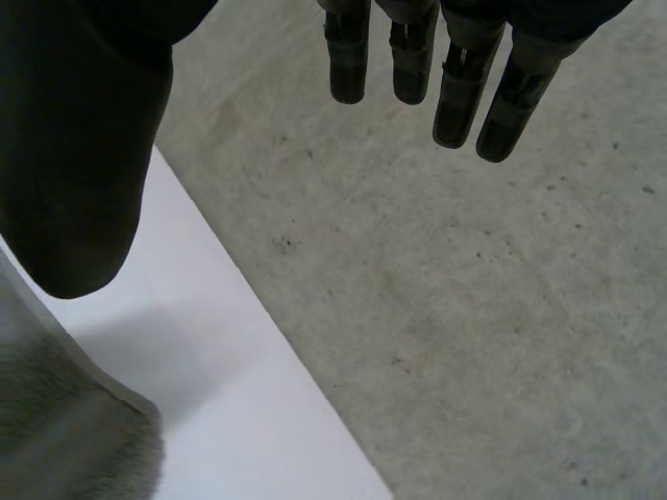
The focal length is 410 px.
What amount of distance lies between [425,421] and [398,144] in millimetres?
342

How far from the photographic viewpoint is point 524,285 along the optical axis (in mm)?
469

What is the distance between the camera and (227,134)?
538mm

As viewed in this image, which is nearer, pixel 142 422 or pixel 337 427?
pixel 142 422

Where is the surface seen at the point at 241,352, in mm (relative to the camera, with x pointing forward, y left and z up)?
(450, 97, -116)

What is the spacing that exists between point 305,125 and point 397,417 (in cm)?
38.5

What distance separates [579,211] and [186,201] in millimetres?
472

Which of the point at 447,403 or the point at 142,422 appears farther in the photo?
the point at 447,403

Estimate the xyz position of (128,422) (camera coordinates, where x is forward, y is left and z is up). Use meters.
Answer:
(0.305, 0.151, -0.132)

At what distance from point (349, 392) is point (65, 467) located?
33.7 cm

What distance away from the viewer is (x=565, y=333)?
0.463 m

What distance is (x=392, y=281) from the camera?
1.653 ft

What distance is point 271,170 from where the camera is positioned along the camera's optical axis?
0.528 meters

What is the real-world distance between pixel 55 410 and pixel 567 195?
50.8 centimetres

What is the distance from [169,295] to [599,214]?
46.6 centimetres

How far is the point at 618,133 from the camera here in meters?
0.434

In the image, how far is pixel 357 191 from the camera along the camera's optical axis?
0.504 m

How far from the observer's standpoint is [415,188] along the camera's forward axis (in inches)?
19.22

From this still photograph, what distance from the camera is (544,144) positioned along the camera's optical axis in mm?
452

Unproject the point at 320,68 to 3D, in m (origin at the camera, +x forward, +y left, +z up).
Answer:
(0.503, 0.011, 0.219)

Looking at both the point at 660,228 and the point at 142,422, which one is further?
the point at 660,228
